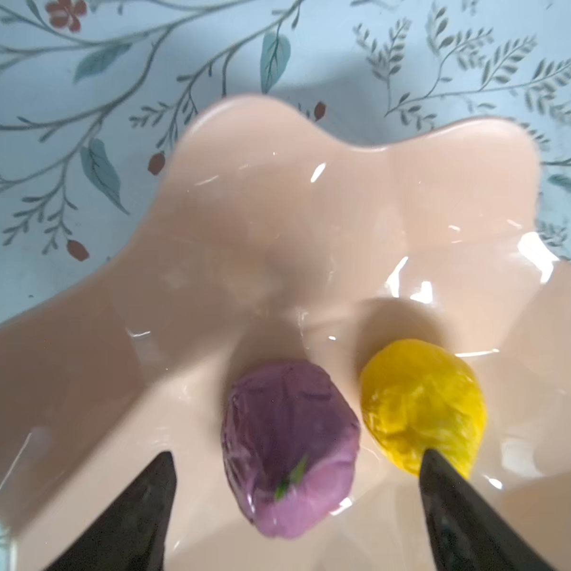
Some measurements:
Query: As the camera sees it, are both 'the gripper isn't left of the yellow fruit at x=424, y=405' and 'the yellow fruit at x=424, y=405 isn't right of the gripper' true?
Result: no
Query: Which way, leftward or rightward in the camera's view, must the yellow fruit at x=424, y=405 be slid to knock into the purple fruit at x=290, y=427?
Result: leftward
